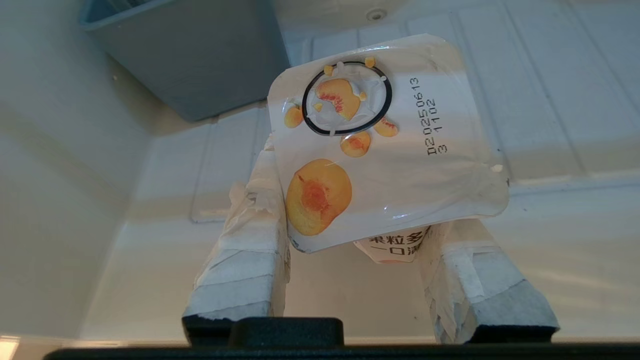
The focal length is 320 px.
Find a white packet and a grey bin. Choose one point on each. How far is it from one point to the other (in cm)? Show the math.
White packet: at (383, 154), depth ≈ 9.5 cm
Grey bin: at (198, 48), depth ≈ 22.2 cm
Difference across the image ≈ 13.3 cm
Depth difference = 22.2 - 9.5 = 12.7 cm
Total distance = √(difference across the image² + depth difference²) = √(13.3² + 12.7²) = 18.4 cm
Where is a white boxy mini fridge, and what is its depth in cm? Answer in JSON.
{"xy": [118, 173], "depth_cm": 24.3}
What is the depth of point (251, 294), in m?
0.08
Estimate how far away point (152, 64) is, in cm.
22.6
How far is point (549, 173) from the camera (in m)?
0.20
